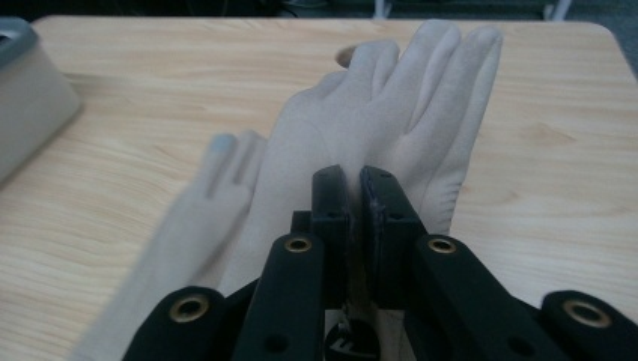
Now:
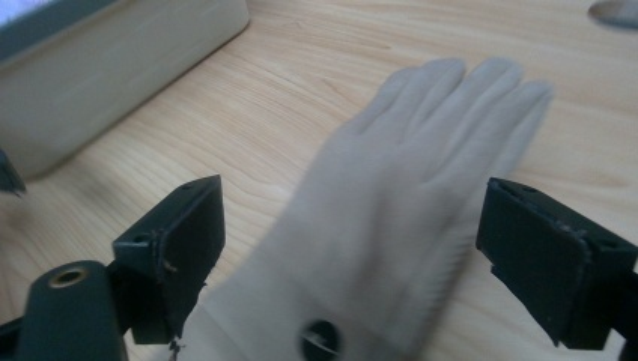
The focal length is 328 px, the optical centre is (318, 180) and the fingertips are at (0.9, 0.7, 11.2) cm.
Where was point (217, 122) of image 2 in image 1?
[63, 203]
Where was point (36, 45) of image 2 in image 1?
out of view
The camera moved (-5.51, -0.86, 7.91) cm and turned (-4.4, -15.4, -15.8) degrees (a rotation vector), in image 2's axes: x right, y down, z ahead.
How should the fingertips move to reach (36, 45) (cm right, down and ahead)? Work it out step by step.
Same point in image 1: out of view, so can't triangulate
Depth by eye ≈ 19.5 cm
Right of the camera ≈ -16.9 cm
Down from the camera ≈ -8.1 cm
From the fingertips = (right, down, depth) - fingertips = (-16.9, -8.1, 19.5) - (0.9, 0.7, 11.2) = (-17.8, -8.8, 8.3) cm
Is that point where the fingertips would close? no
